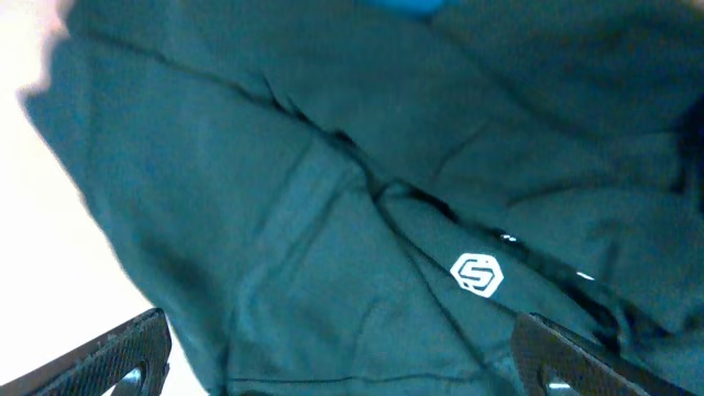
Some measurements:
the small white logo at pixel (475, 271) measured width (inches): 0.8
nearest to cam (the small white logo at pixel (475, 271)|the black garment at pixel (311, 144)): small white logo
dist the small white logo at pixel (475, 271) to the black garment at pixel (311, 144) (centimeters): 11.3
